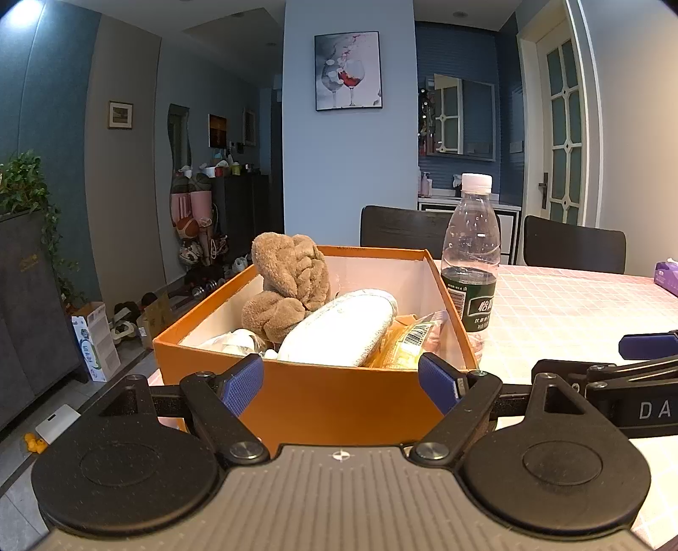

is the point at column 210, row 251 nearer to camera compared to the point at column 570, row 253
no

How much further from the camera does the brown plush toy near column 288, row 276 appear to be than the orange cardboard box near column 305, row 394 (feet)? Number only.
0.3

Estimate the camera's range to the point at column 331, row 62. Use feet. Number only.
5.6

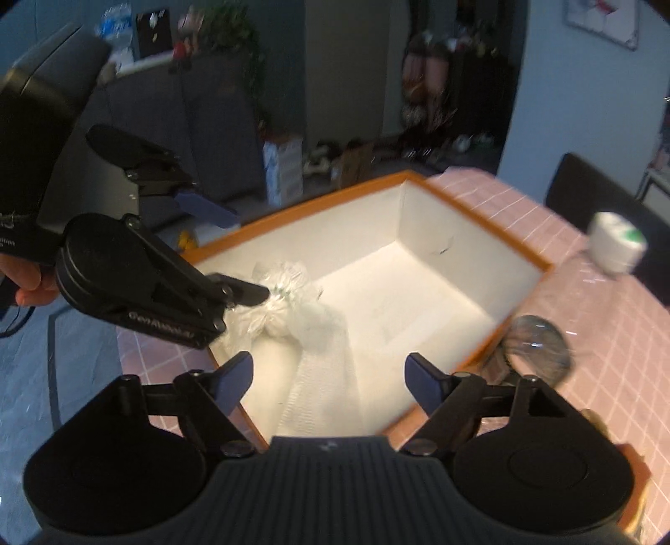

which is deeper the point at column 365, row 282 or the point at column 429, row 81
point at column 429, row 81

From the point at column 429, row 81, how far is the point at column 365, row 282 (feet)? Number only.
8.8

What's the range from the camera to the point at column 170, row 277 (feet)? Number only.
0.4

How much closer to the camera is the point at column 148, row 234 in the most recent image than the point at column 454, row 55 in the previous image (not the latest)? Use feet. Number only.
6.2

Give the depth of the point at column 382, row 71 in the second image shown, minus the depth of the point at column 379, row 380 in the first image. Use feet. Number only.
6.3

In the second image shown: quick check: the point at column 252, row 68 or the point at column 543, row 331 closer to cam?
point at column 543, row 331

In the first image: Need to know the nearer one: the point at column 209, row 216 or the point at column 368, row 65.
point at column 368, row 65

